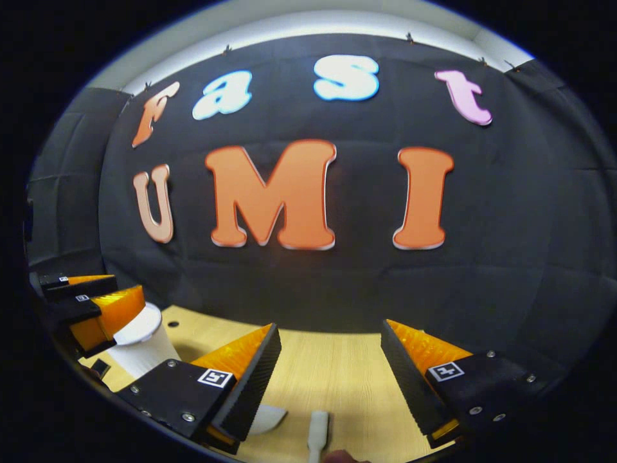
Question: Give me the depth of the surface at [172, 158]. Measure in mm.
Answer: Looks like 356mm.

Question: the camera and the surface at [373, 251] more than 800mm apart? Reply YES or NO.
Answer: NO

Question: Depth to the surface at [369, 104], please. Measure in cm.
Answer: Roughly 28.2cm from the viewpoint.

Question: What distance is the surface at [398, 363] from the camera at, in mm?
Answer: That's 88mm.

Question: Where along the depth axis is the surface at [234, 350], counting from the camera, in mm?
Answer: That's 96mm.

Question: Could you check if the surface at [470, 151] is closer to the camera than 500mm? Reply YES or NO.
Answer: YES

